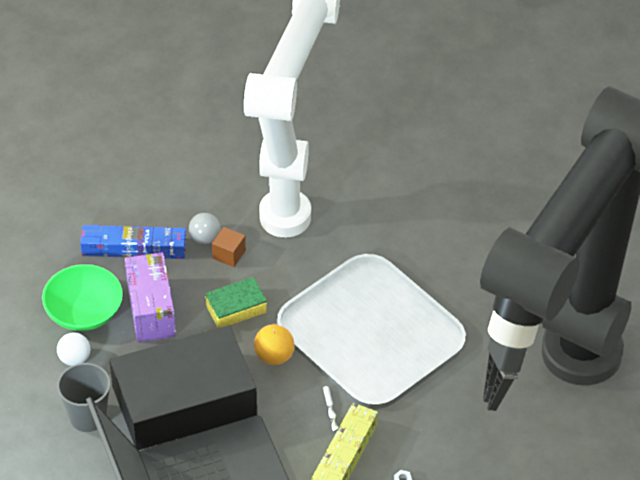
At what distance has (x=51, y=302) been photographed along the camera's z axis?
435.4cm

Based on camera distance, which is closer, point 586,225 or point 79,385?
point 586,225

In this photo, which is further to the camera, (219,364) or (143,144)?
(143,144)

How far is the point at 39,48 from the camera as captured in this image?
477.8 cm

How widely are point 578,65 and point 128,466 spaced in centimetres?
130.2

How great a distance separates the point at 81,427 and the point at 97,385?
0.076m

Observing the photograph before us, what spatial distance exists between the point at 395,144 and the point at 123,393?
79.3 centimetres

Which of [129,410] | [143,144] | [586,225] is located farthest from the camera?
[143,144]

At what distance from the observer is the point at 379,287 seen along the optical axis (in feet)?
14.416

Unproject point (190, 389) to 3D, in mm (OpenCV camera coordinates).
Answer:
(-218, 251, 4155)

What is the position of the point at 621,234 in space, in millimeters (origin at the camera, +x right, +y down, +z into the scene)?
(493, -9, 4047)

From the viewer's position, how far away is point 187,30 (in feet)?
15.773

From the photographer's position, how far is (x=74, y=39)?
4.793 metres

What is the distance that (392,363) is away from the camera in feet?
14.063

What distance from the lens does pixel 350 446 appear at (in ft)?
13.558

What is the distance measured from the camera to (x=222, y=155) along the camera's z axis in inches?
181.09

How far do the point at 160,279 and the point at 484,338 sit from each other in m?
0.575
